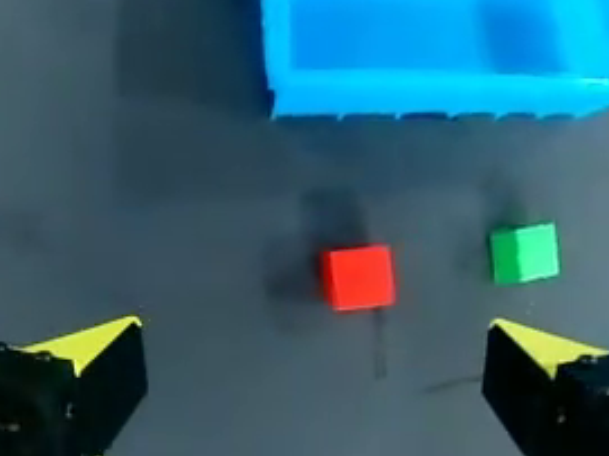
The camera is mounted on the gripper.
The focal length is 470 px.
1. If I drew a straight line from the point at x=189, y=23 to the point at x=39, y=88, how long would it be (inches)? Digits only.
3.9
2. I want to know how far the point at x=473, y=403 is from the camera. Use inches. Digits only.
10.4
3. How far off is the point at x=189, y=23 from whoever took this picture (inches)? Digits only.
10.0
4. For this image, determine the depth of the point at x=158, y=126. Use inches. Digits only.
9.8
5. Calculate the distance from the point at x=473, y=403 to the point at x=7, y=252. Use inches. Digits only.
11.2
